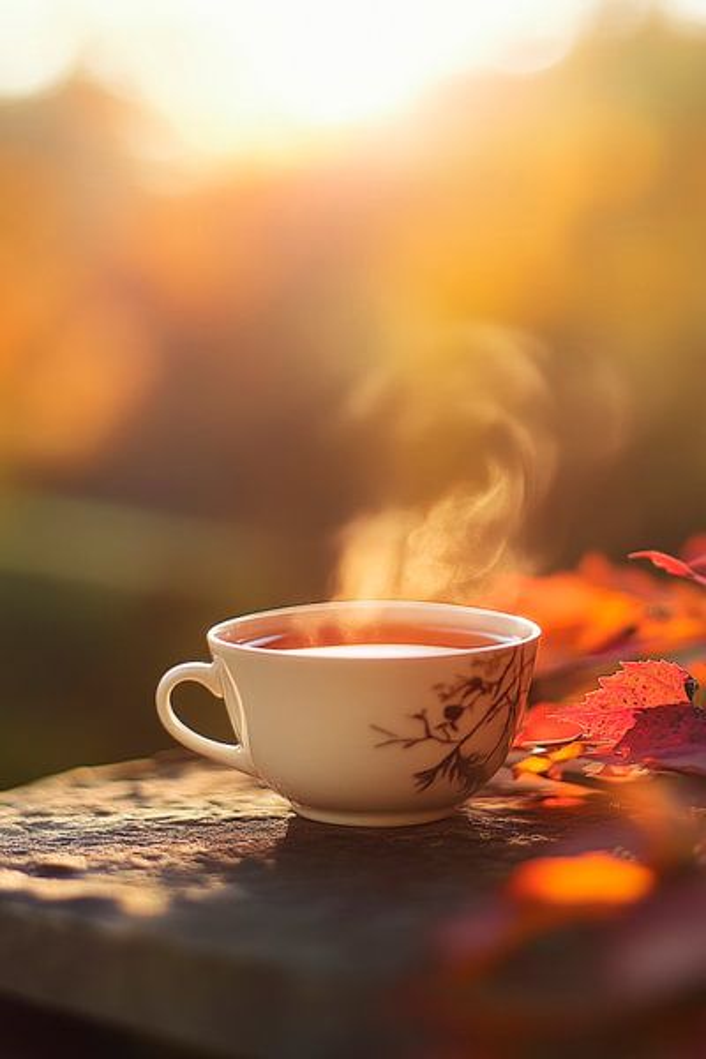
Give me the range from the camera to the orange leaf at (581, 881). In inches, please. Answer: Around 21.0 in
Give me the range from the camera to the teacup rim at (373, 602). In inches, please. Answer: Around 25.2 in
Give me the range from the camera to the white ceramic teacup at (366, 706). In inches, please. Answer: Around 22.3 in
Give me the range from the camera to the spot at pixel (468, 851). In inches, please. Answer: Around 22.1 in
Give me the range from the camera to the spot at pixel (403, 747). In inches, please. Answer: Around 22.4 in
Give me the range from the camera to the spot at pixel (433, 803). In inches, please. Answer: Around 22.9 in
